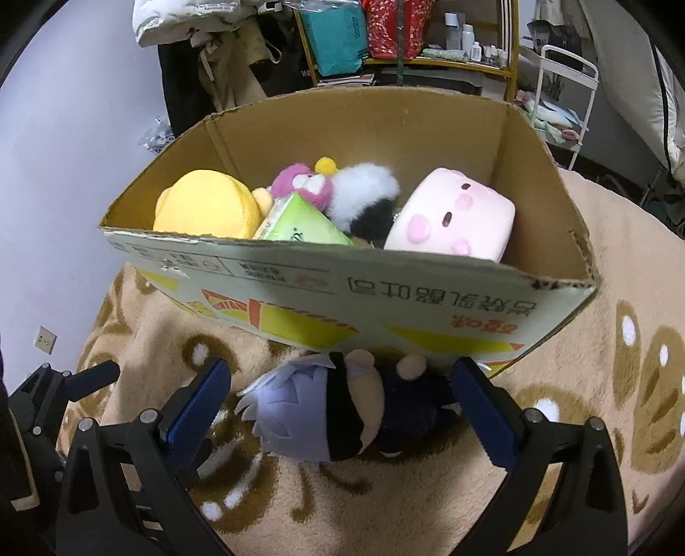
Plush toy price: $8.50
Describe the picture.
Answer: A cardboard box of plush toys sits on a tan and brown patterned blanket, with a lilac-haired doll lying in front of it near two dark robot grippers.
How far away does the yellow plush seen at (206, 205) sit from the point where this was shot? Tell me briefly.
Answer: 134mm or so.
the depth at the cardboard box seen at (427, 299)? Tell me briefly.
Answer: Its depth is about 70mm.
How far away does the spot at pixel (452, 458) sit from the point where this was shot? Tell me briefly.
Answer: It's about 121mm away.
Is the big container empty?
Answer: No, it holds several items.
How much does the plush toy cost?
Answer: $8.50
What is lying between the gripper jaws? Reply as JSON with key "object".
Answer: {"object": "plush doll"}
